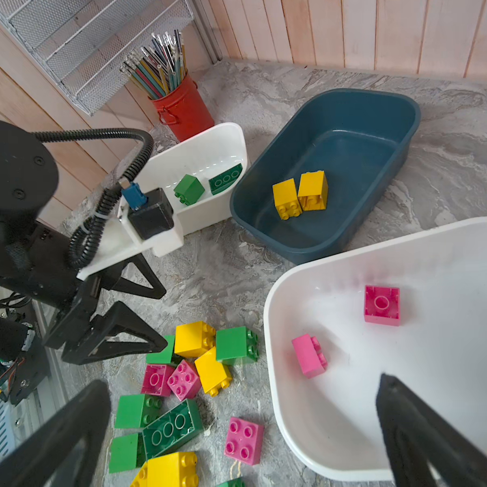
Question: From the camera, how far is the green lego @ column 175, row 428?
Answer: 12 in

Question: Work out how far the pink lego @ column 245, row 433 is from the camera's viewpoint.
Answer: 11 in

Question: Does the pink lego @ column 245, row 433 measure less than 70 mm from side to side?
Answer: Yes

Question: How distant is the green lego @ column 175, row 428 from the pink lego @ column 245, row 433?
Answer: 3 in

